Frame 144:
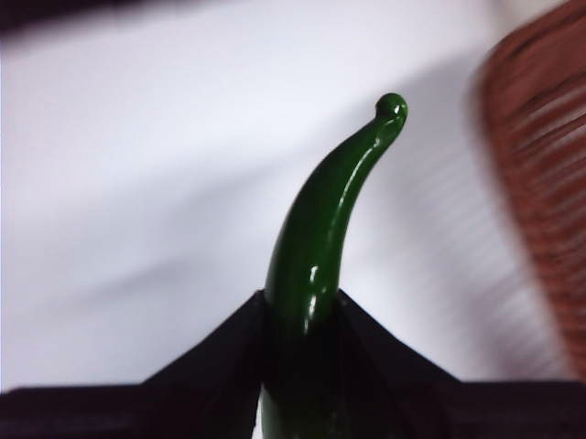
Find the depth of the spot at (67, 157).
306 millimetres
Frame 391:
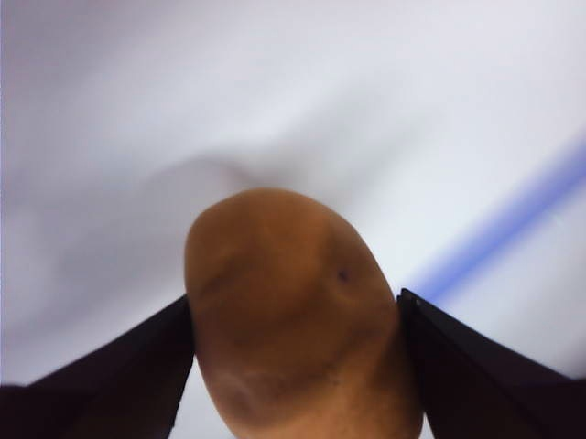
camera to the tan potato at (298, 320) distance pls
94 millimetres
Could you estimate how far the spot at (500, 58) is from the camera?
179 millimetres
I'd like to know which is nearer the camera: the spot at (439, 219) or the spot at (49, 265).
The spot at (49, 265)
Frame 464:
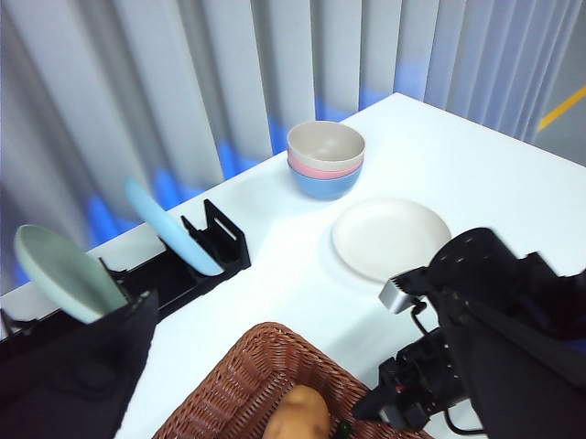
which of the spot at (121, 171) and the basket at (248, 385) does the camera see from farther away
The spot at (121, 171)
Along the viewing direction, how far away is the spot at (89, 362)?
94 millimetres
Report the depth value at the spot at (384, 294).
397 millimetres
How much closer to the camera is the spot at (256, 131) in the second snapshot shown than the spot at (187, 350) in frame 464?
446 millimetres
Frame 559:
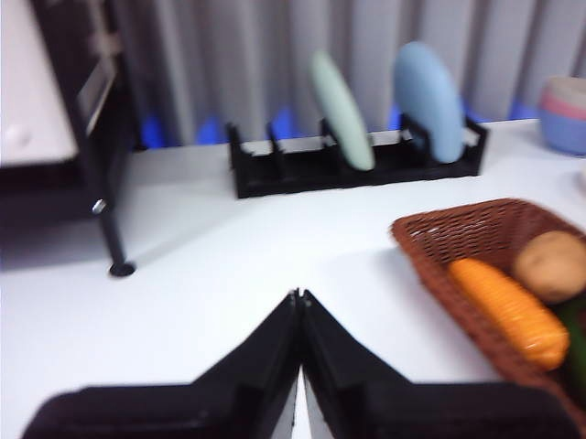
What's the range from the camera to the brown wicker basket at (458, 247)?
478 millimetres
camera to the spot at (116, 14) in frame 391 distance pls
135 millimetres
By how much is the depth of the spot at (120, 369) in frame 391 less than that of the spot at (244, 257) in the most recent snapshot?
415 millimetres
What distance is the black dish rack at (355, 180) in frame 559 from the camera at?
648 millimetres
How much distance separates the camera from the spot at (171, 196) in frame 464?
874 millimetres
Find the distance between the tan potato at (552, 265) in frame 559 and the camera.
376 millimetres
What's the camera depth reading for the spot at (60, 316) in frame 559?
417 millimetres
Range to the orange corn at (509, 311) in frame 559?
340 millimetres
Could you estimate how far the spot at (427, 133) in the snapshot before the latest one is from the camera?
994 millimetres
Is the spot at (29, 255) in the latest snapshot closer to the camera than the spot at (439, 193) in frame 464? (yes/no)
Yes
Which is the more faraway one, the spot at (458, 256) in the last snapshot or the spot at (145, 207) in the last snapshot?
The spot at (145, 207) in the last snapshot
